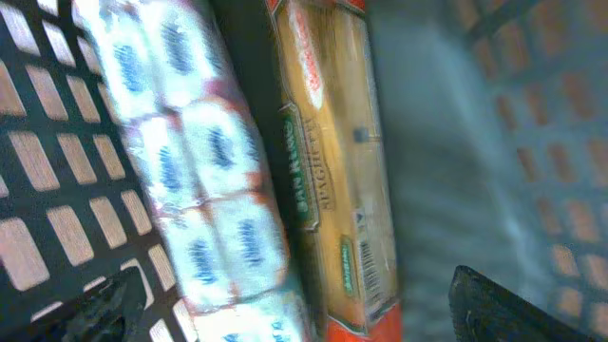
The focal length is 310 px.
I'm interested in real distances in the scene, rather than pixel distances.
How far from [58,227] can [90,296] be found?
0.085 metres

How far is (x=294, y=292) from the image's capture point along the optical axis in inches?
6.43

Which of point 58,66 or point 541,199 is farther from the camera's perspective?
point 541,199

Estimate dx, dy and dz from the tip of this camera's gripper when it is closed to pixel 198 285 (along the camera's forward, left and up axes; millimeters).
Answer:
(59, 52, -23)

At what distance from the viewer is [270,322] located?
6.09 inches

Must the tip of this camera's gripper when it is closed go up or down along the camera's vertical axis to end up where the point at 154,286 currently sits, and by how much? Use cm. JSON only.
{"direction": "down", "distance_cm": 3.1}

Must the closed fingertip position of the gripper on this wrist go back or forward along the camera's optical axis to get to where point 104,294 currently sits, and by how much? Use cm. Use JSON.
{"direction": "back", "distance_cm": 1.9}

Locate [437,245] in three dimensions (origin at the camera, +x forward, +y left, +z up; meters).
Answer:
(0.232, -0.103, -0.057)

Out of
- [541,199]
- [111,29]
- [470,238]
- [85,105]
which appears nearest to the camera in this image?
[111,29]

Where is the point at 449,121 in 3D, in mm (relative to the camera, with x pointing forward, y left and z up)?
(228, -110, 36)

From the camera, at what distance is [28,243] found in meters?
0.122

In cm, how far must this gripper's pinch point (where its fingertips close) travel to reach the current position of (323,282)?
8.7

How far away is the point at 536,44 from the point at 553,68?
1.7 centimetres

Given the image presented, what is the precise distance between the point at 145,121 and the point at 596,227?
0.851ft

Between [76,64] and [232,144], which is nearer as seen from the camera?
[232,144]

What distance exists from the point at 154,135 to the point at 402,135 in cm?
16.7

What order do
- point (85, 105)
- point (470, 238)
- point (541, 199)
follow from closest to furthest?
point (85, 105) → point (541, 199) → point (470, 238)

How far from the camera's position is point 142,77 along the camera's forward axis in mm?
152

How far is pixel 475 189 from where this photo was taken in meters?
0.229

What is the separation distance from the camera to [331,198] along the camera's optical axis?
0.171 metres

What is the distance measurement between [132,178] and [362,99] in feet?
0.491

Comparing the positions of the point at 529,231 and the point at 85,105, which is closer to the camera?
the point at 85,105

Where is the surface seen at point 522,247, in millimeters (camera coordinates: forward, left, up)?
(226, -164, -58)

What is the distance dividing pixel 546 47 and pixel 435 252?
5.83 inches

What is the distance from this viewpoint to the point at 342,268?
0.562 feet

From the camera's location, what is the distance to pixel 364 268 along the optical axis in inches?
6.82

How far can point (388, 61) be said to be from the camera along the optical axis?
22.6 cm
